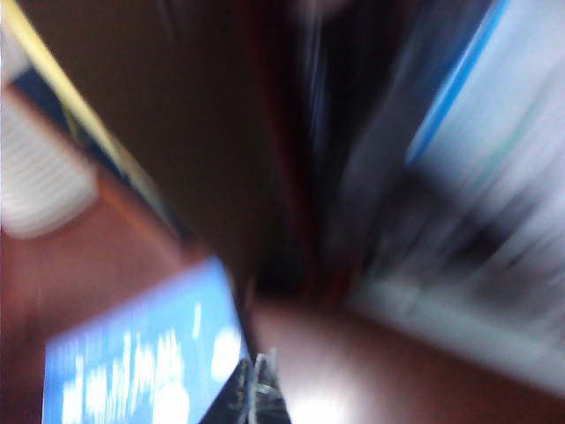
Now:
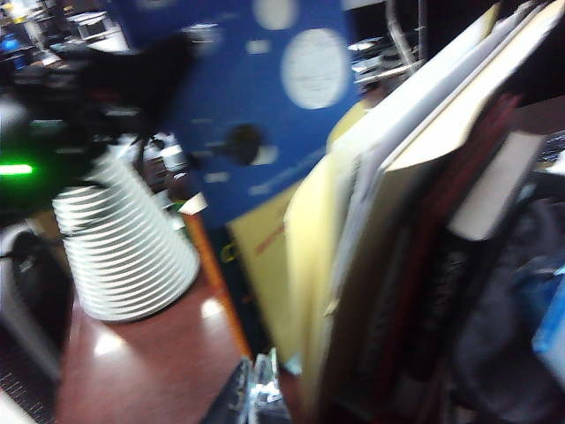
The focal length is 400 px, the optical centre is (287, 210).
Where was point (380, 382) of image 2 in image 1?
[302, 238]
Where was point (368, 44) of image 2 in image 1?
out of view
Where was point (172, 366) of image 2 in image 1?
[95, 265]
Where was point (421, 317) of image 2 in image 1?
[304, 145]
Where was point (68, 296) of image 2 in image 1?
out of view
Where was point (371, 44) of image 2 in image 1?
out of view
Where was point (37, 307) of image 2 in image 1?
out of view
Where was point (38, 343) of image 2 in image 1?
out of view
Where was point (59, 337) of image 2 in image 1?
out of view
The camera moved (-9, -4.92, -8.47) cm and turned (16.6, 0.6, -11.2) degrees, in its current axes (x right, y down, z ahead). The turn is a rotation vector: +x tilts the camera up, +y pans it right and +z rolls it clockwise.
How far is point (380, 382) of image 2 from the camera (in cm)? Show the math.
Match in image 1: (302, 238)
Lens distortion: small
With the camera's turn undone = (302, 238) rotated by (-16.6, -0.6, 11.2) degrees = (281, 362)
Shift in x = 281 − 380 = -99 px
Pixels from centre = 281 − 287 = -6 px
Depth = (focal length × move right − pixels from centre × move ahead) / shift = (400 × (-9) − (-6) × (-8.47)) / (-99) = (-3600 − 50.82) / (-99) = -3650.82 / (-99) = 36.9 cm
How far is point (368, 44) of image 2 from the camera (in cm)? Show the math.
Match in image 1: out of view, so can't triangulate
Estimated depth ≈ 114.3 cm
